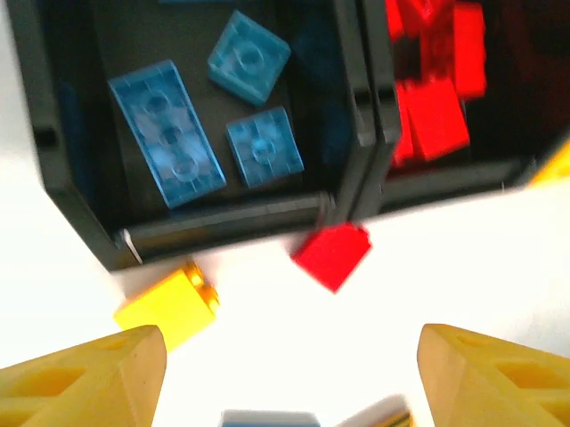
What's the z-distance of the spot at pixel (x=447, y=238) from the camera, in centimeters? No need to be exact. Roughly 24 centimeters from the viewpoint.
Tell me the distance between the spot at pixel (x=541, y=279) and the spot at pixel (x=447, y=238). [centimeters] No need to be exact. Looks like 9 centimeters.
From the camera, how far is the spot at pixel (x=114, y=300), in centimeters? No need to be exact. The depth is 19 centimeters.
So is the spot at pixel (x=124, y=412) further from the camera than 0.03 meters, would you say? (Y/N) Y
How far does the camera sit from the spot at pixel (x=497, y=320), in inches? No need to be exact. Close to 10 inches.
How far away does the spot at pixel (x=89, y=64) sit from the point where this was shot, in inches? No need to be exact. Depth: 6 inches.
